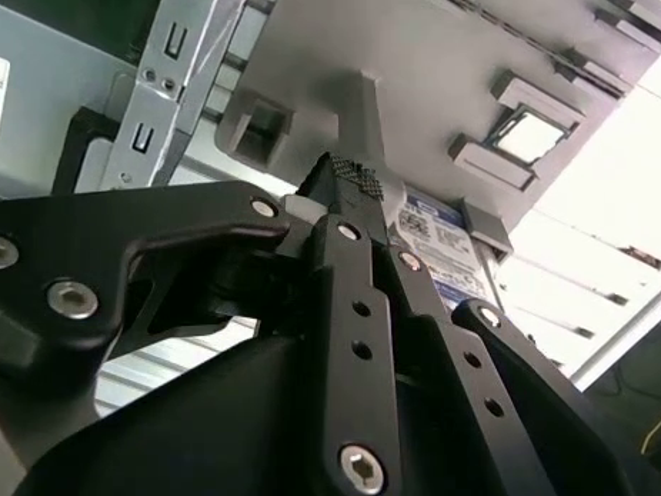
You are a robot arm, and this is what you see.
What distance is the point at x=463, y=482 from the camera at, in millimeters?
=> 78
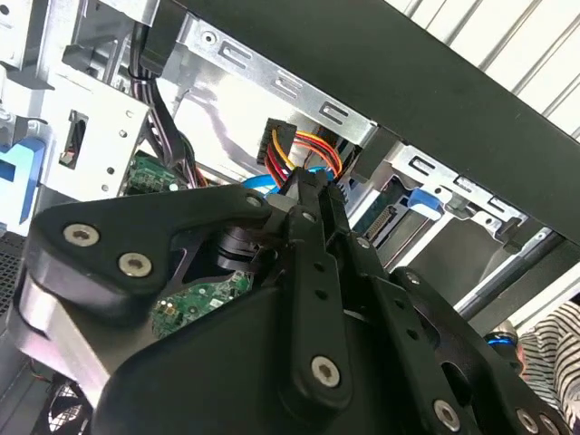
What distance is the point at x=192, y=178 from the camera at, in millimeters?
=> 262
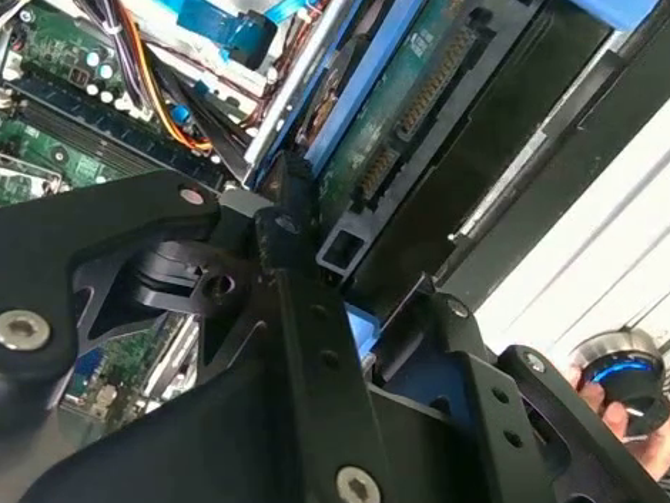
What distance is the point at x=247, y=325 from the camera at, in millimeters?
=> 98
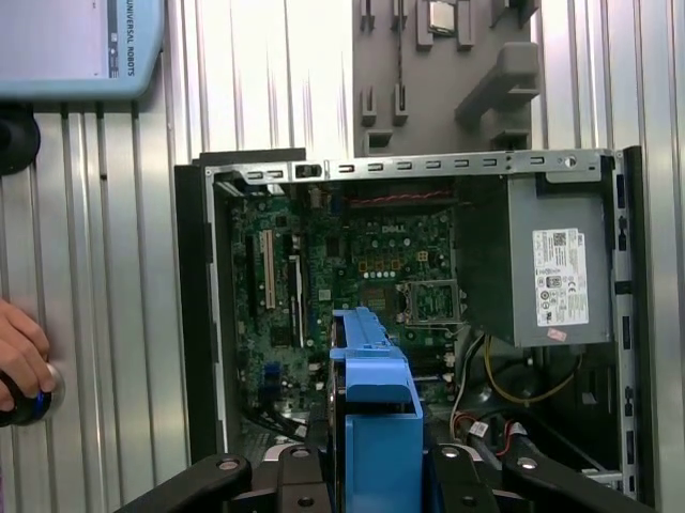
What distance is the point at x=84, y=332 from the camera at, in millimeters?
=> 489
